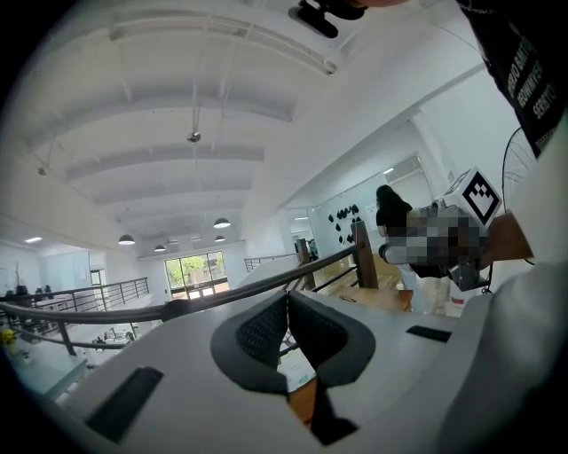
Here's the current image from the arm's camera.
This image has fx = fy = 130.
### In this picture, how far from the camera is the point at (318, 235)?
14.5 feet.

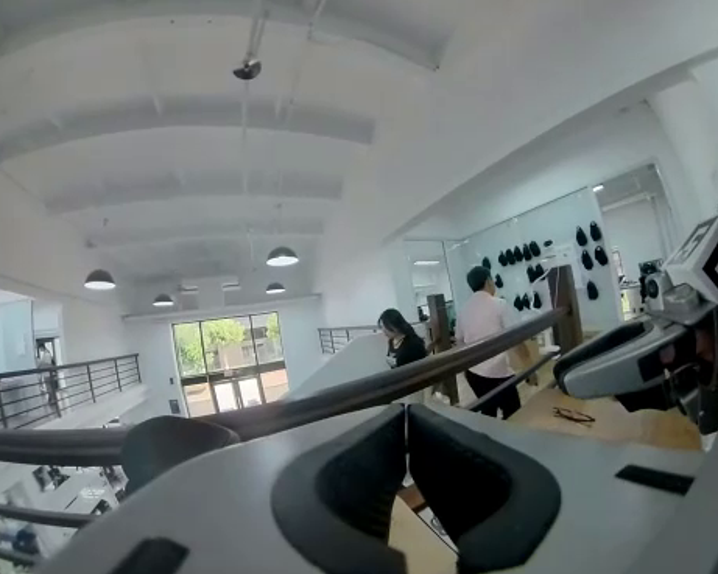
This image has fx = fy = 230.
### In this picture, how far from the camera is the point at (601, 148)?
4.4 feet.

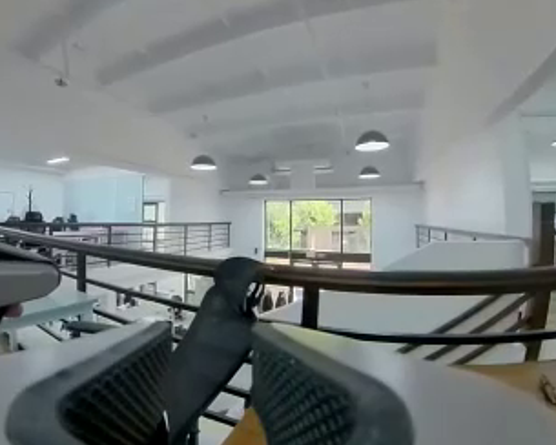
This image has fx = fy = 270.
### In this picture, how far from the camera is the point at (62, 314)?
3.4 feet.

